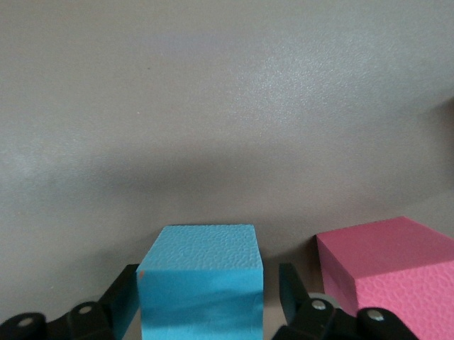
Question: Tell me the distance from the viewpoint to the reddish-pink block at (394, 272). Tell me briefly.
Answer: 4.8 inches, roughly.

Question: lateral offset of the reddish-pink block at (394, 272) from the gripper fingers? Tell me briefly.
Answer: Should be 3.4 inches right.

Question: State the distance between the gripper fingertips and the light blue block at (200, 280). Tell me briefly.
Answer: 1.6 inches.

